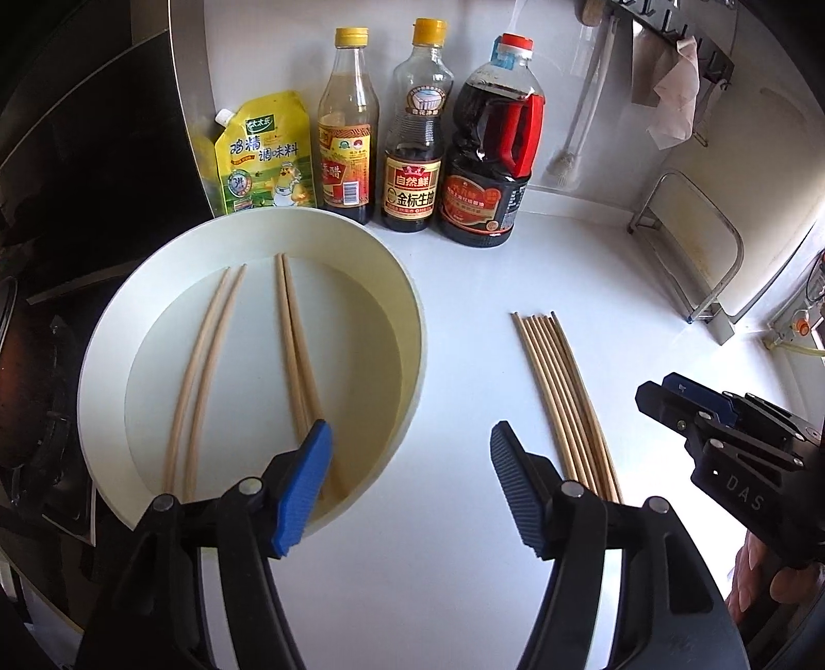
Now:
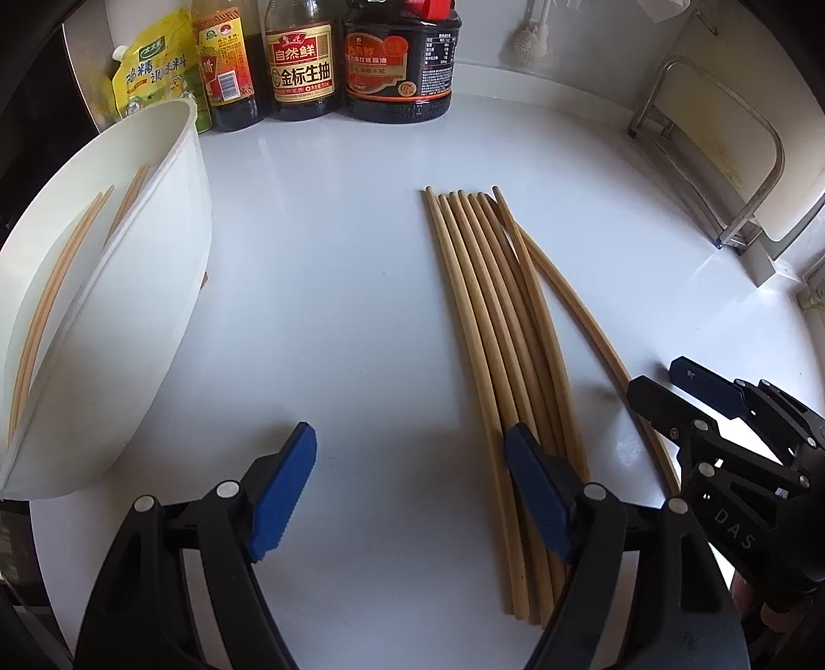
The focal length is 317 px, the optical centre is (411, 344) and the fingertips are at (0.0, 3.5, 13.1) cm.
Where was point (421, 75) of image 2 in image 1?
[503, 217]
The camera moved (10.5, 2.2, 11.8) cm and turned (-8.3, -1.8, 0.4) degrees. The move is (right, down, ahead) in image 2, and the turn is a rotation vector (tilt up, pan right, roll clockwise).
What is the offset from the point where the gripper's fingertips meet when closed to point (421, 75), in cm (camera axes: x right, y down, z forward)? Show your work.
Same point in image 1: (503, 217)
Lens distortion: too large to triangulate
Depth ≈ 18.5 cm
Right of the camera ≈ 0.8 cm
Down from the camera ≈ -21.6 cm
Offset = (right, down, depth) − fingertips = (0.8, -21.6, 18.5) − (0.0, 3.5, 13.1) = (0.8, -25.1, 5.4) cm
Would the fingertips close on that exact spot? no
